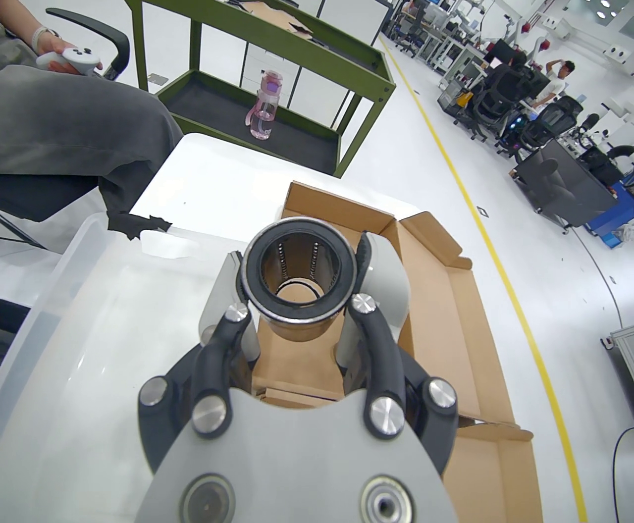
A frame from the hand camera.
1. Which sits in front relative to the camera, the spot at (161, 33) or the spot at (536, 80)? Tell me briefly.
The spot at (161, 33), it seems.
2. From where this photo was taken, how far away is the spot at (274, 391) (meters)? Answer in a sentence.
It's roughly 0.24 m from the lens.
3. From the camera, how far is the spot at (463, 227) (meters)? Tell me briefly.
1.87 m, roughly.
